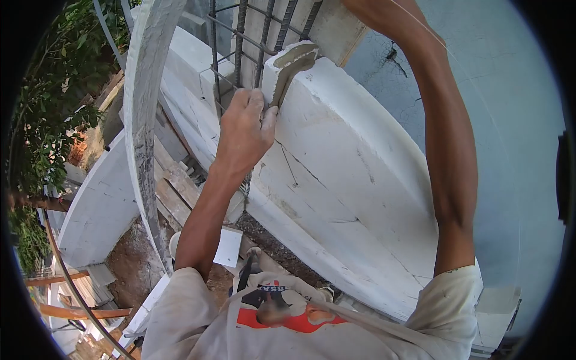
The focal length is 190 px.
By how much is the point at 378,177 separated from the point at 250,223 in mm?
2988

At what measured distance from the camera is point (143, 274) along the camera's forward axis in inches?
97.69

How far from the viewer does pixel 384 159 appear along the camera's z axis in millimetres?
239

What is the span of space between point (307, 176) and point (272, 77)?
0.27 meters

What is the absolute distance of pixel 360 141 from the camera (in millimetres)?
244

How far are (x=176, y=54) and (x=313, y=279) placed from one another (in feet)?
11.53

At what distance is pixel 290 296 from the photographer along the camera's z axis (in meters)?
0.32

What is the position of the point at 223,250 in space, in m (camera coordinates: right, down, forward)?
(-0.459, 0.498, 1.167)

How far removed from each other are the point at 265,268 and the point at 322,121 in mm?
1333

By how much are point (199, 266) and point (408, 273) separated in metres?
0.57

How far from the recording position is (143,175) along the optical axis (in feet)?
0.75

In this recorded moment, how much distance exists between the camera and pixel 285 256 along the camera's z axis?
304.9cm

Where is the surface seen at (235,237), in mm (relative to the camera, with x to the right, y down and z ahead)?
(-363, 402, 1186)

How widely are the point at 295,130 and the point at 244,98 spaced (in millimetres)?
116

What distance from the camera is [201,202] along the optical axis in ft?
0.90

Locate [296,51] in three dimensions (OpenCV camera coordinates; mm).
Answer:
(11, -178, 213)

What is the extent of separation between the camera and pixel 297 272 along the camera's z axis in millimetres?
2925

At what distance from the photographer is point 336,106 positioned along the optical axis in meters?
0.24
